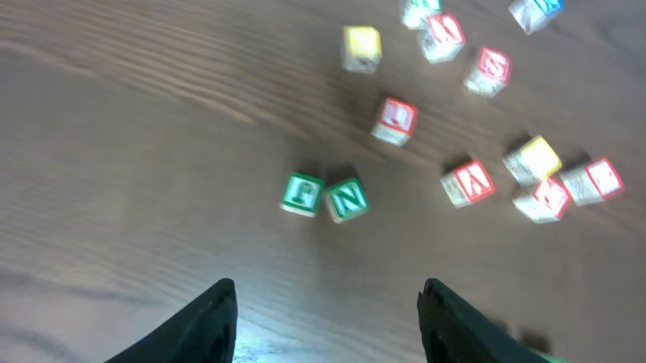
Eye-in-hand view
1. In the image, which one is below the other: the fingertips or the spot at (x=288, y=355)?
the spot at (x=288, y=355)
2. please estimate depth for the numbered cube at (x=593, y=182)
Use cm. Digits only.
31.0
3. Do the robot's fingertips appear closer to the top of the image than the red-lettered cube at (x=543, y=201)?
no
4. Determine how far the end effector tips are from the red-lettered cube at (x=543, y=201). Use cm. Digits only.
28.9
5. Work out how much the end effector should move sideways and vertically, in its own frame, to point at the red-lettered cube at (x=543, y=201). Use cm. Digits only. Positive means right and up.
[20.2, -7.6]
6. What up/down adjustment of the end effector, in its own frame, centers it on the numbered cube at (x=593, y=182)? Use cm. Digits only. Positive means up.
-6.4
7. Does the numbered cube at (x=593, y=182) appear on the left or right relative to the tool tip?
right
